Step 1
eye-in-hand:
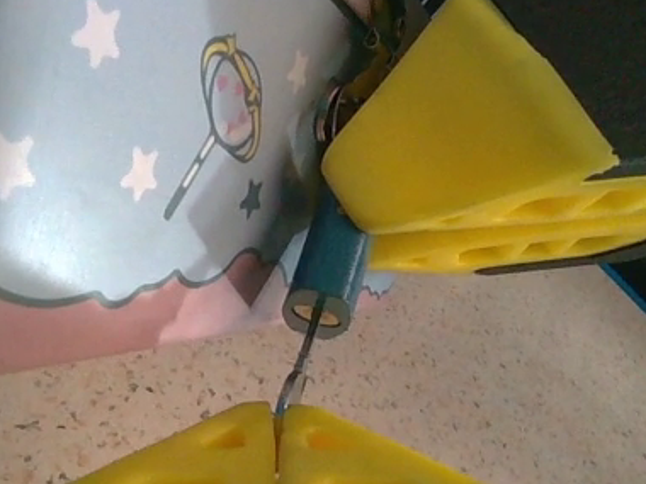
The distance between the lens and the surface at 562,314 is 48 cm.
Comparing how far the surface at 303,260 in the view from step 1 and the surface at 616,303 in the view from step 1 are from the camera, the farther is the surface at 616,303 in the view from step 1.
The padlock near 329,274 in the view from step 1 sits 10 cm from the camera.
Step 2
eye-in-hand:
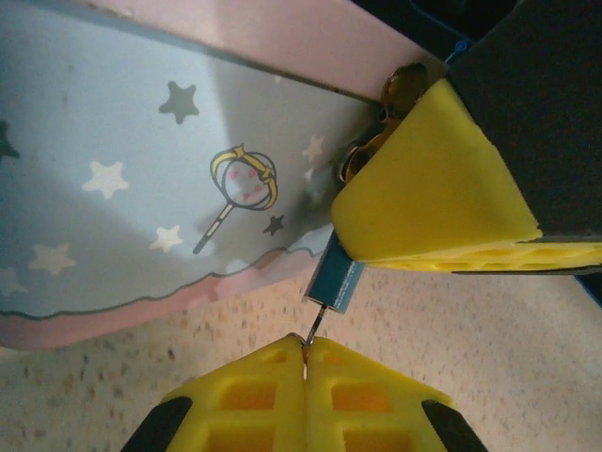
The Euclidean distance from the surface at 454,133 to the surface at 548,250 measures 3 cm.
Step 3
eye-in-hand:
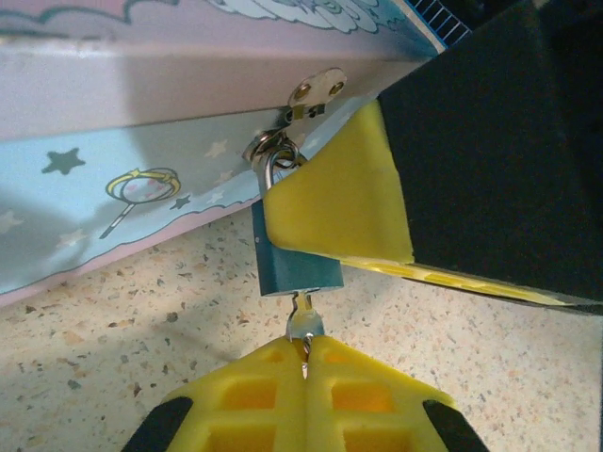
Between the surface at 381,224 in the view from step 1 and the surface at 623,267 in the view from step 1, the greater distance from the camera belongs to the surface at 623,267 in the view from step 1.
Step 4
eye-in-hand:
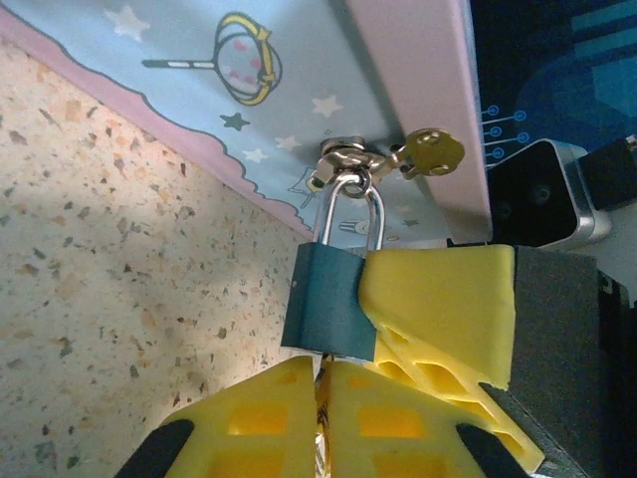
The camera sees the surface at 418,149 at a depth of 9 cm.
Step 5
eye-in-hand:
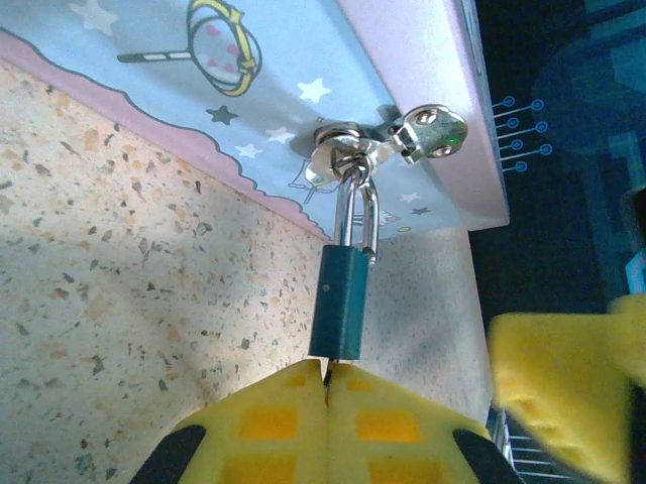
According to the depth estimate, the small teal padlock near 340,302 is 9 cm from the camera.
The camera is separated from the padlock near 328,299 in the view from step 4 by 9 cm.
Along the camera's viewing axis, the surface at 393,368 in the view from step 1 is 31 cm out.
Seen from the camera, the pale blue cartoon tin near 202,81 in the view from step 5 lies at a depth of 7 cm.
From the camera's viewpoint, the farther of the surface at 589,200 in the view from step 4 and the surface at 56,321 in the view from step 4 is the surface at 589,200 in the view from step 4.
